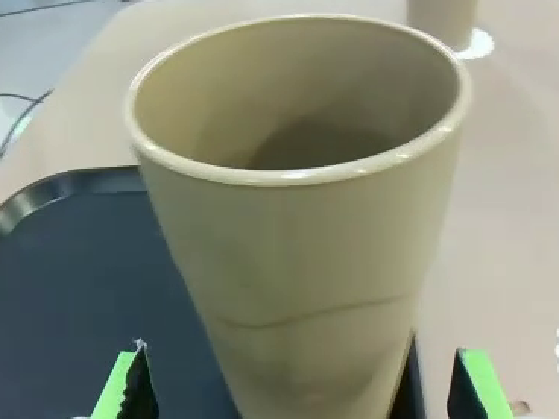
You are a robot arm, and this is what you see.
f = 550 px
Out of pixel (543,386) and pixel (196,246), which one is the farther away? Out of pixel (543,386) and pixel (196,246), the one further from the camera is pixel (543,386).
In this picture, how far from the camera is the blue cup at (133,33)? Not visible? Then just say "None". None
how far away is pixel (447,148) from the camera in this shot Pixel (447,148) has a depth from the camera of 4.4 inches.
